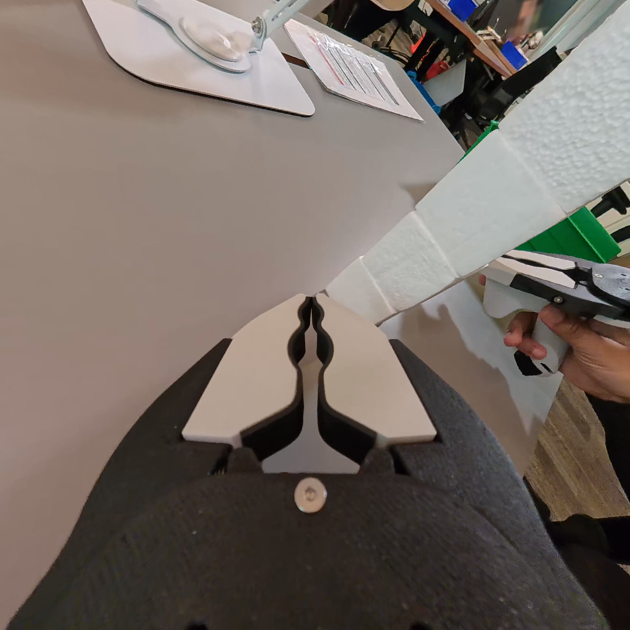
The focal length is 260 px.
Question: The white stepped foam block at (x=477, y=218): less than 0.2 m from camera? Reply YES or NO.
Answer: YES

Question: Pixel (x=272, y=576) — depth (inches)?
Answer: about 1.6 in

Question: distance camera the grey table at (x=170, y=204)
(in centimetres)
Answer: about 19.2 cm

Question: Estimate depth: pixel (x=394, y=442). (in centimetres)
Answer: about 6.3 cm

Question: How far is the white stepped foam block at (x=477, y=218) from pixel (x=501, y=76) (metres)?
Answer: about 4.044 m

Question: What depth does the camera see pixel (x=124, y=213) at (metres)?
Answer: about 0.173 m

